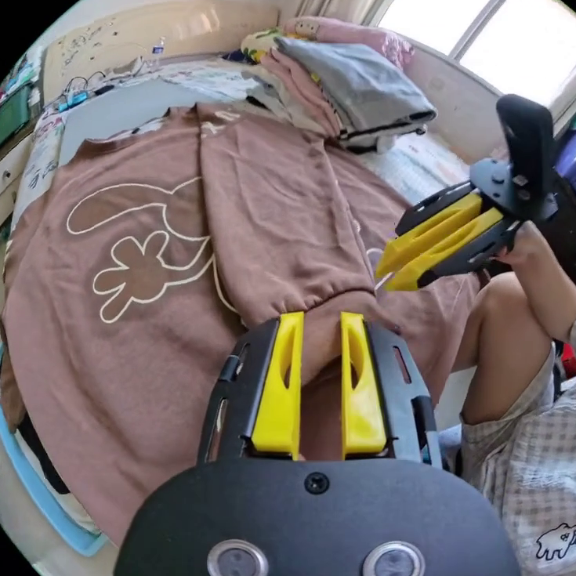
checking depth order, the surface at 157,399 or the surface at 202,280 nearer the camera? the surface at 157,399
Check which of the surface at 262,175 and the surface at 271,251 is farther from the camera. the surface at 262,175
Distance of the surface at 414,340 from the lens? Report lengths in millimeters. 212 millimeters
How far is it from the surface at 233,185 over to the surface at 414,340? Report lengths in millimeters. 296 millimeters
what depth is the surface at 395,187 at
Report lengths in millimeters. 440 millimeters
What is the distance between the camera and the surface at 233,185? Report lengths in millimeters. 275 millimeters
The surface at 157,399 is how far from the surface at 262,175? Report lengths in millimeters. 303 millimeters
